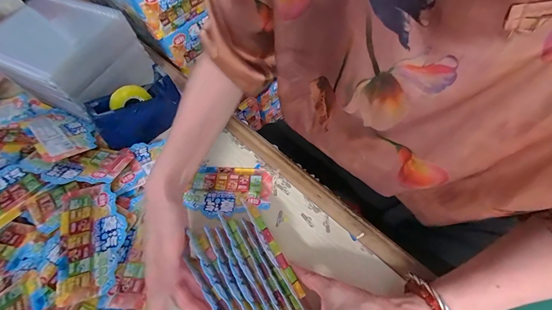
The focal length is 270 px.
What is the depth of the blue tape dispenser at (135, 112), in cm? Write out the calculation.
Opposite edges: (98, 133), (177, 88)
Actual size ≈ 14.3 cm
Apparent size = √((177 - 98)² + (133 - 88)²) = 91 px
Depth = focal length · actual size / apparent size = 270 · 14.3 / 91 = 42.4 cm
